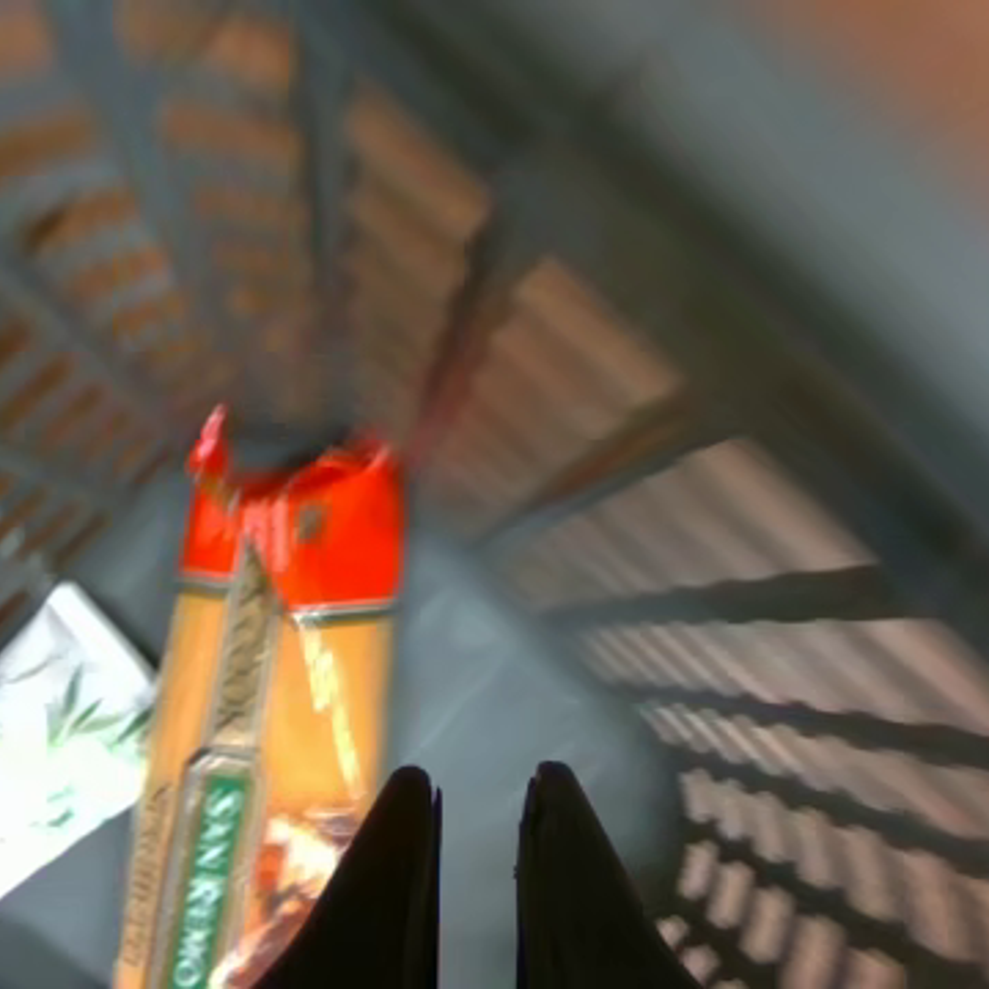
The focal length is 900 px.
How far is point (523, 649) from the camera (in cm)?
32.4
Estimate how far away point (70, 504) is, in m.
0.27
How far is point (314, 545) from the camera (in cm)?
27.9
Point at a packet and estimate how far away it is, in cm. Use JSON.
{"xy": [265, 745], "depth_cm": 27.3}
